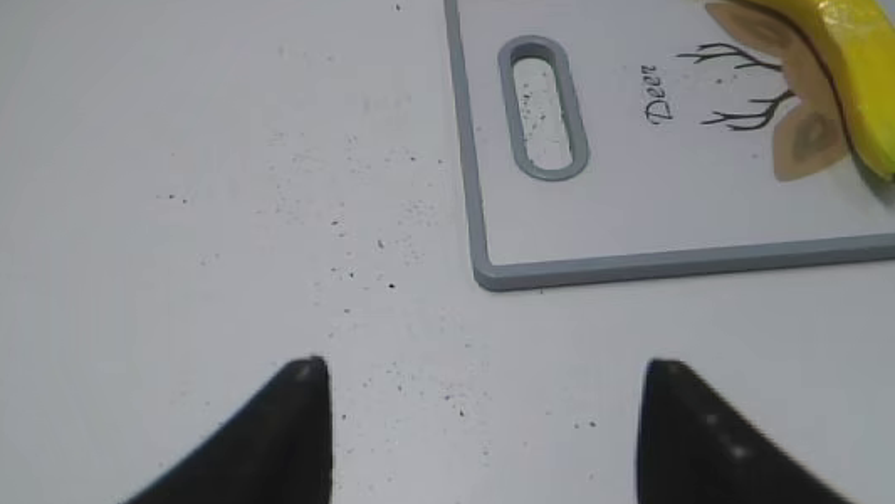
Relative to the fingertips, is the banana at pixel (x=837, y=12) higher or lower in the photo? Higher
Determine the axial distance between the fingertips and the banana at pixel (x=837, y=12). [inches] Approx. 14.0 inches
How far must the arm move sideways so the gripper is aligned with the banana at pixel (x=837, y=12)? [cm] 19.3 centimetres right
